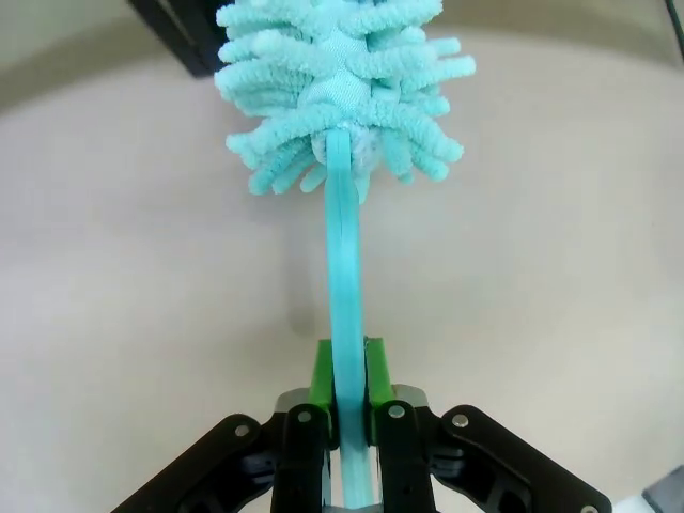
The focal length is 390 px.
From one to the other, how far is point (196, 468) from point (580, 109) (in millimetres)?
306

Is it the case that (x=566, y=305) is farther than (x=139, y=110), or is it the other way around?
(x=566, y=305)

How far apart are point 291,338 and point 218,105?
132mm

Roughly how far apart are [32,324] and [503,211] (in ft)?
0.968

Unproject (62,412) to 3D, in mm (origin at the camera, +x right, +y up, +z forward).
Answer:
(-168, -91, 188)

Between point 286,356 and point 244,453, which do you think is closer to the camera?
point 244,453

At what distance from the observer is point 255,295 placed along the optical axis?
202 millimetres

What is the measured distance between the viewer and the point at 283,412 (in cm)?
10.3

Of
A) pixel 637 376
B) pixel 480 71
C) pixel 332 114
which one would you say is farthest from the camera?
pixel 637 376

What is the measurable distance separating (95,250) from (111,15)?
0.139m

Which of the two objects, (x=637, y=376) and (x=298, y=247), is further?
(x=637, y=376)

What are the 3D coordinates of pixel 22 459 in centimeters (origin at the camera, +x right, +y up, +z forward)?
(-21.8, -13.6, 18.3)

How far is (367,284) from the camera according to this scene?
21.3 centimetres

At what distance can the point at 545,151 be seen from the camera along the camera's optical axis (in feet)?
0.737

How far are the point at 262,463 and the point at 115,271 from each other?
0.145 m

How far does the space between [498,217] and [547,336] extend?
0.311 feet

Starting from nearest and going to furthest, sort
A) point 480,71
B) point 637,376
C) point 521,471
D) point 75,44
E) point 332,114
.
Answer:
point 521,471, point 332,114, point 75,44, point 480,71, point 637,376

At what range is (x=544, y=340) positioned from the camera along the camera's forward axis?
241mm

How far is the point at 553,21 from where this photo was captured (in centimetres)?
21.6

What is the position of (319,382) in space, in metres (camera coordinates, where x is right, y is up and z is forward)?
(-0.005, -0.037, 0.120)

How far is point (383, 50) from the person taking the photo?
0.363 feet

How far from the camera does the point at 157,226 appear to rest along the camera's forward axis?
18.9cm

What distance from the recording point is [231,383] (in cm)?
20.5
